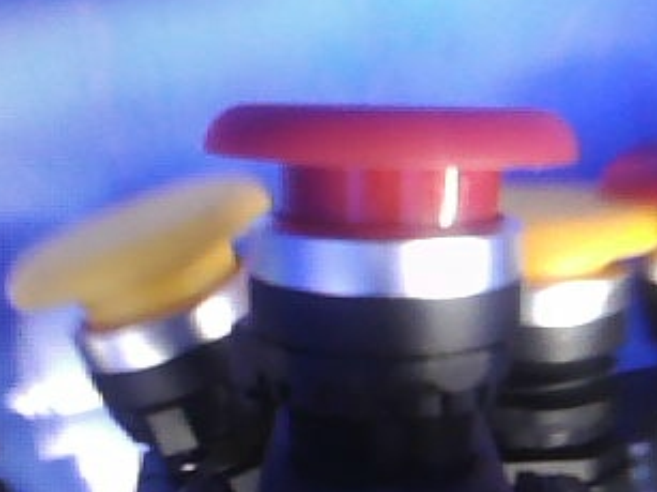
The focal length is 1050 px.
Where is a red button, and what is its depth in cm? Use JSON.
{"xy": [373, 172], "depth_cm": 10.1}
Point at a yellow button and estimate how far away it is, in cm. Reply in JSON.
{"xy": [150, 253], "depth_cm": 15.3}
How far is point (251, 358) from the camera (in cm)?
11.1
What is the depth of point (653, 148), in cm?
18.0
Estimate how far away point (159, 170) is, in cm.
17.9
